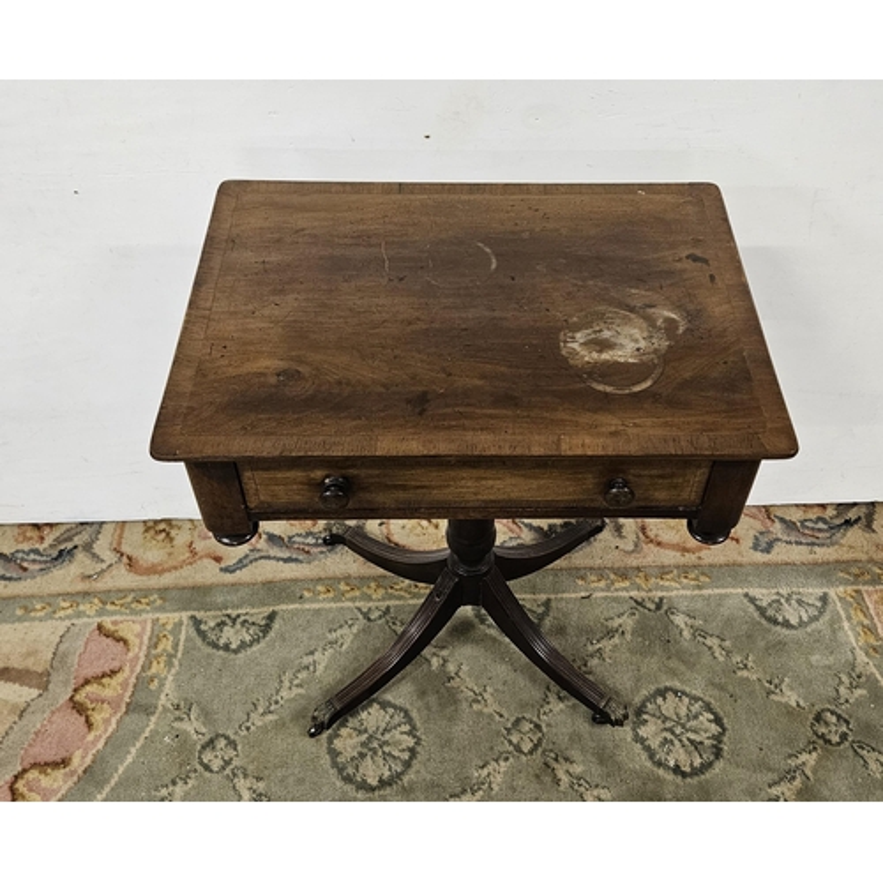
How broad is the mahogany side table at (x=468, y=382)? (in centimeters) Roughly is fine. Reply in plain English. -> The mahogany side table at (x=468, y=382) measures 61 cm across.
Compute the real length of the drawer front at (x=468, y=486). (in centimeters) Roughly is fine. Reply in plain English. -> Lengthwise, the drawer front at (x=468, y=486) comes in at around 46 cm.
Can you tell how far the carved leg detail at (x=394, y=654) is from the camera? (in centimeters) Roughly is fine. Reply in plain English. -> The estimated depth of the carved leg detail at (x=394, y=654) from the camera is 177 cm.
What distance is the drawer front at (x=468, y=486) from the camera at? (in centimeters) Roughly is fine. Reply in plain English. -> Looking through the camera, the drawer front at (x=468, y=486) is about 134 cm away.
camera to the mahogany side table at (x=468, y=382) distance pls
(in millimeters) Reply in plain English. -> The mahogany side table at (x=468, y=382) sits 1332 mm from the camera.
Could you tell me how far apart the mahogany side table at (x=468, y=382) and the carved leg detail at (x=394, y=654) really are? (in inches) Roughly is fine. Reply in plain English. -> The mahogany side table at (x=468, y=382) and the carved leg detail at (x=394, y=654) sit about 22 in from each other.
